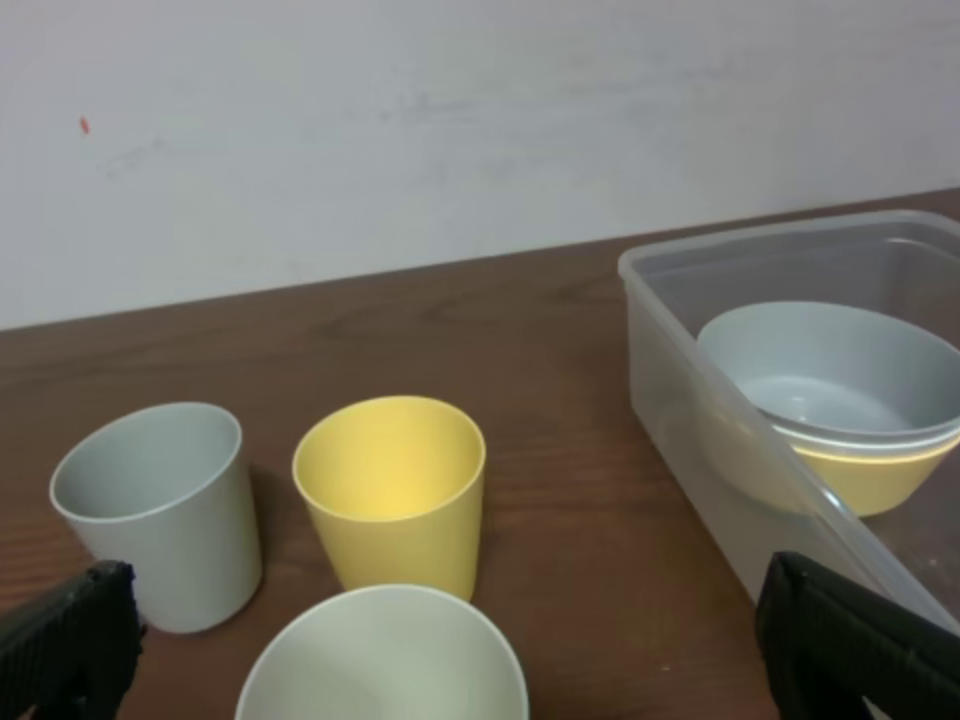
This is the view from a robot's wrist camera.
Assuming the lens faces north, is the yellow cup at (387,463) west or east of the pale round plastic cup at (147,491)?
east
If the yellow cup at (387,463) were shoved sideways into the pale round plastic cup at (147,491), which side of the yellow cup at (387,463) would take the hit, right or left, as the camera sees it?
left
